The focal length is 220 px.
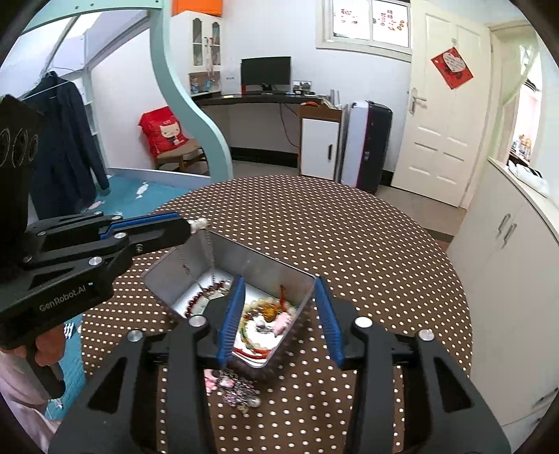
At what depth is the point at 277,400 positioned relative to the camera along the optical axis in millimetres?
151

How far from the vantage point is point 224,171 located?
0.829 meters

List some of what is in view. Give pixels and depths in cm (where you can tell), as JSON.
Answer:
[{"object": "red bead string", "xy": [202, 296]}, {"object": "pink charm keychain", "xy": [234, 384], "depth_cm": 15.8}, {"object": "brown polka-dot cloth", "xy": [349, 244], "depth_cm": 31.2}, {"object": "silver metal box", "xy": [196, 255], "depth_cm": 24.2}]

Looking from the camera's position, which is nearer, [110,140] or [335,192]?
[335,192]

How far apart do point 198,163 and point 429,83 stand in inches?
88.08

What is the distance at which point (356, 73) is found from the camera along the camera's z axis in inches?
58.57

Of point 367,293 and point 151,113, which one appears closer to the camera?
point 367,293

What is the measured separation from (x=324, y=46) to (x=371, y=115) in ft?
2.968

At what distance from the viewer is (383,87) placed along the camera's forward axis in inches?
58.12

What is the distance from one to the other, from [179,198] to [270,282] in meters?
0.308

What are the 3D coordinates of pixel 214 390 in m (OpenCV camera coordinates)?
(-0.061, 0.153, 0.154)

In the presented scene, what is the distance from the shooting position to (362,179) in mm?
1669

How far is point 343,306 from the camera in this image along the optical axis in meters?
0.089

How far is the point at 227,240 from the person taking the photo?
222 millimetres

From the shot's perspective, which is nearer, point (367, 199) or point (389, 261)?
point (389, 261)

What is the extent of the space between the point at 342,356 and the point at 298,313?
95 millimetres

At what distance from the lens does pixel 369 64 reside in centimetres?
139.7

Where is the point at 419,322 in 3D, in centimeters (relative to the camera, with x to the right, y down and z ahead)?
(16.9, 11.5, 20.2)
